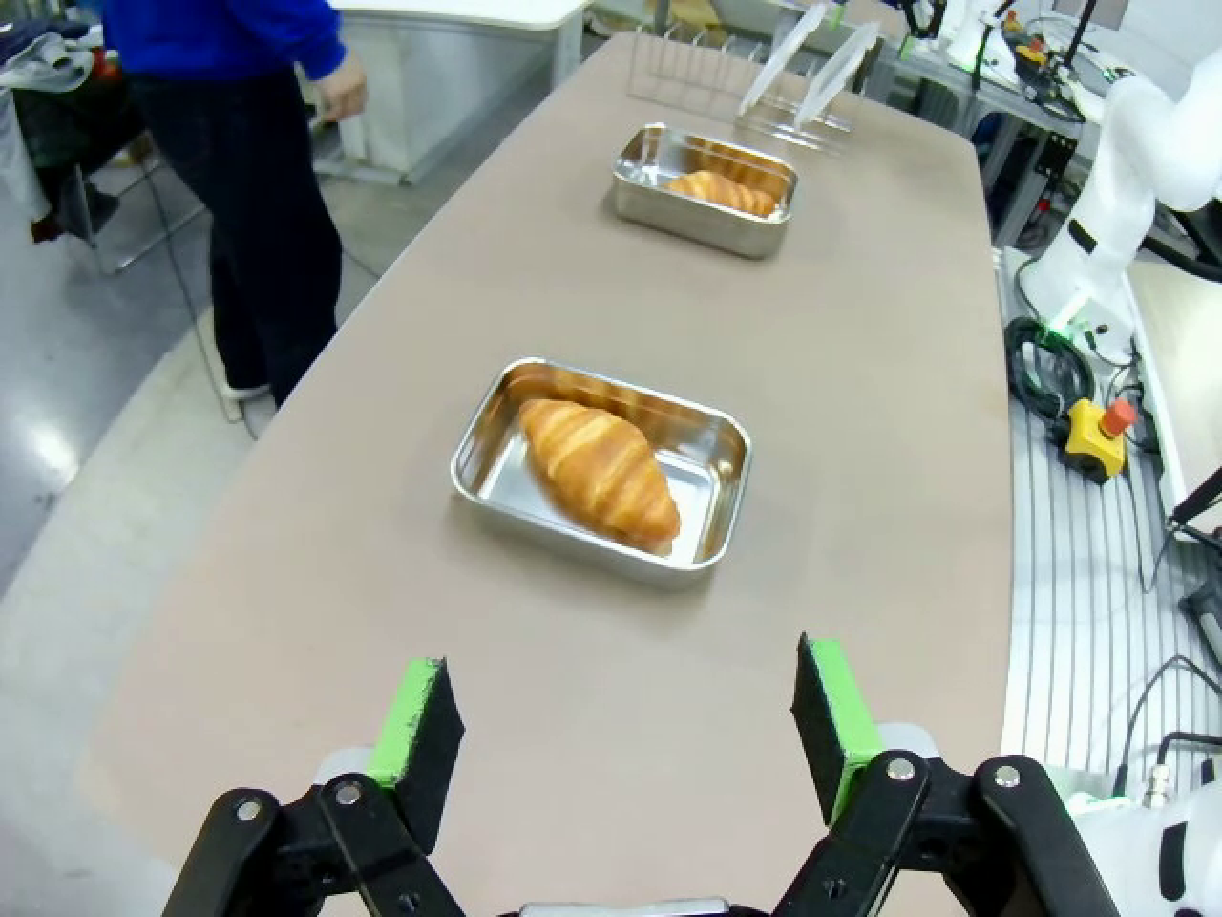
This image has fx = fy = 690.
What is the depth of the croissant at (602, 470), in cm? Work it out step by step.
Real size ≈ 12.9 cm
Edge pixels: (554, 399), (655, 547)
Apparent size = √((655 - 554)² + (547 - 399)²) = 179 px
Distance from the camera = focal length × real size / apparent size = 690 × 12.9 / 179 = 49.7 cm
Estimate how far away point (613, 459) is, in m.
0.467
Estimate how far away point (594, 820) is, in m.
0.375
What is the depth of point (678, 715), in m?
0.416
